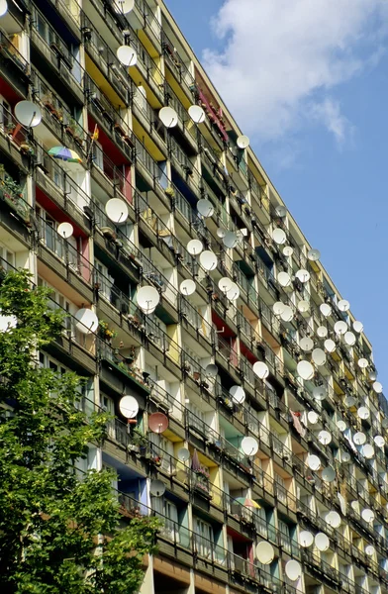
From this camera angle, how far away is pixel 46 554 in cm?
2597

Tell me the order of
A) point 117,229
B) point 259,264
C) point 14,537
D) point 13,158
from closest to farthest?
point 14,537 → point 13,158 → point 117,229 → point 259,264

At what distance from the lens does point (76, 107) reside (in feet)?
151

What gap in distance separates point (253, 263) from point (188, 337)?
51.0 feet

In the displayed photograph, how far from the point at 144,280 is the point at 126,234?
2.12 metres

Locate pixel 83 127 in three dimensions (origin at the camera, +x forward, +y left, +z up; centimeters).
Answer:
(4581, 438, 674)

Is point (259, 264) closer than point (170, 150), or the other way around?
point (170, 150)

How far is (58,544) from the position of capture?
87.4 feet

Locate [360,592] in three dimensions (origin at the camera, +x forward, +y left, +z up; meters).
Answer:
(75.31, -10.89, -19.29)

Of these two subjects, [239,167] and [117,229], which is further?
[239,167]

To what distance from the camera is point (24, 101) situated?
38.6m

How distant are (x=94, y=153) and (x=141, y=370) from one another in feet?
29.8

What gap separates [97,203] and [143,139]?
818cm

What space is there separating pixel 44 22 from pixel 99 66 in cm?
475

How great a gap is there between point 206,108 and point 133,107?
12.5 m

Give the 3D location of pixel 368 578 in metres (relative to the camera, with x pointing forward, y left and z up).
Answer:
(77.75, -11.77, -18.98)

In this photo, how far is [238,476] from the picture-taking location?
5553 cm

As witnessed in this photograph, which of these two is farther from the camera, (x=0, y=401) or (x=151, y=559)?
(x=151, y=559)

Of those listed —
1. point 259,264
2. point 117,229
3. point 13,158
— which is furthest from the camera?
point 259,264

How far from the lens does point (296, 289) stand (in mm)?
79250

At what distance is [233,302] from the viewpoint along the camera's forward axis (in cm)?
6228

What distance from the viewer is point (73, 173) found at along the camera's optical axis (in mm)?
45062

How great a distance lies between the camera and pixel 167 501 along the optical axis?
47031 millimetres
